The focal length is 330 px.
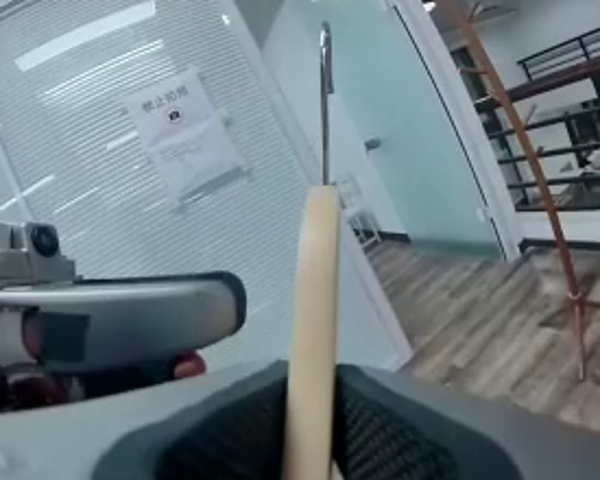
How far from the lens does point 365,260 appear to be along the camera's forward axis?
159.8 cm

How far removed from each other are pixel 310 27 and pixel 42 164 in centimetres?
219.9

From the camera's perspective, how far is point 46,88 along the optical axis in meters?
1.09

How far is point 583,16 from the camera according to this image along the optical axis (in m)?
4.37

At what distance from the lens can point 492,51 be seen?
5.50 m

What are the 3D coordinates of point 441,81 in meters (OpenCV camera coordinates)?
(0.816, -0.900, 1.655)

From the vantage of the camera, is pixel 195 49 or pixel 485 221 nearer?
pixel 195 49

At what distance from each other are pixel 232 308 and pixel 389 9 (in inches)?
82.07

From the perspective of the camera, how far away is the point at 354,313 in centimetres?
161.3

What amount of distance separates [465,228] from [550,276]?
670 millimetres

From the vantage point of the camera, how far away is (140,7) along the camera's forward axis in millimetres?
1161

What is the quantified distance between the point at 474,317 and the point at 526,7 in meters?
7.76

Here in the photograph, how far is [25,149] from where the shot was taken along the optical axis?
1.09m

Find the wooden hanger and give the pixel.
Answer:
(313, 297)

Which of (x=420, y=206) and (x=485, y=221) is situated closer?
(x=485, y=221)

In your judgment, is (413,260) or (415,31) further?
(413,260)

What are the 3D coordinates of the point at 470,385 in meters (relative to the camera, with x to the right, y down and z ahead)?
(0.748, 0.666, 1.330)

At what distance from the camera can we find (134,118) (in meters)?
1.20
